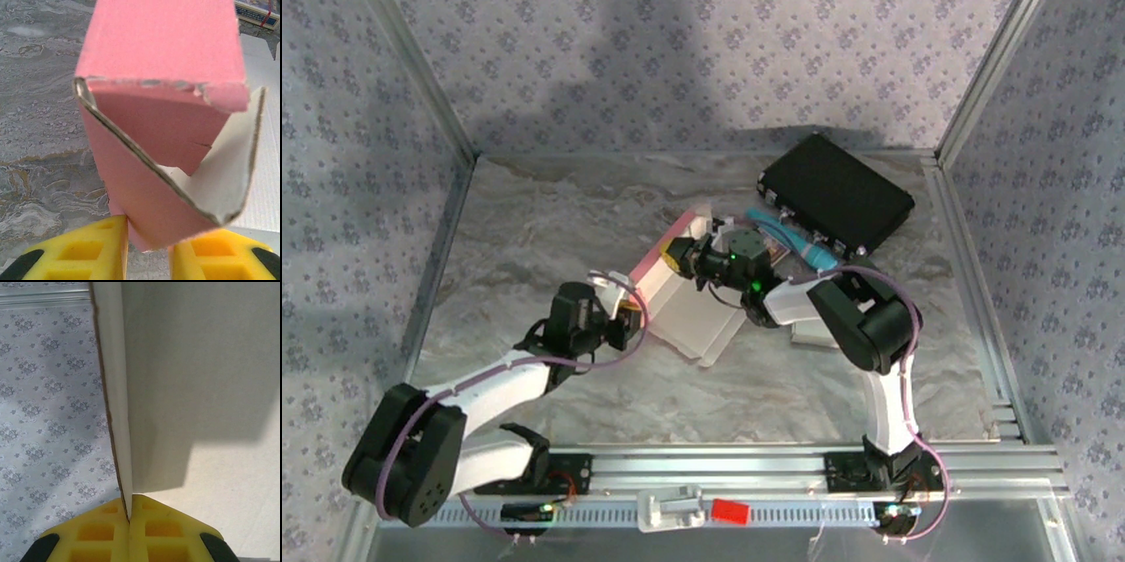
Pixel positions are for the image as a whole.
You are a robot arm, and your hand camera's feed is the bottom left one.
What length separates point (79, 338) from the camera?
2.010ft

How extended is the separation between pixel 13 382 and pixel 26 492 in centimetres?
29.9

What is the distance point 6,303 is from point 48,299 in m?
0.111

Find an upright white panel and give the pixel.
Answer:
(213, 369)

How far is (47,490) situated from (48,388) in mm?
273

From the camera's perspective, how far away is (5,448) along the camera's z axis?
1.915 feet

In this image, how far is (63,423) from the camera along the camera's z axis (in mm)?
604

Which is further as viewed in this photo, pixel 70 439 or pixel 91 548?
pixel 70 439

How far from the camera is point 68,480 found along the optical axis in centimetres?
60.1

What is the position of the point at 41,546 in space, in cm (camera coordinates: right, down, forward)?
(-2.6, 3.3, 5.8)

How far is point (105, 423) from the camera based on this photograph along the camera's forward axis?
2.027 ft

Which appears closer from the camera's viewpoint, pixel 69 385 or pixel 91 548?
pixel 91 548

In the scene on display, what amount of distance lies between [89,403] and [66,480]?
0.716 ft

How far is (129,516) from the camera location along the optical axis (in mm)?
74

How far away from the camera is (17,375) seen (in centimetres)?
59.1

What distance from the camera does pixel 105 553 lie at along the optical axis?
0.060 meters

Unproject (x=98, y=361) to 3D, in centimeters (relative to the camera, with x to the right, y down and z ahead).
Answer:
(-11.5, -16.5, 61.9)
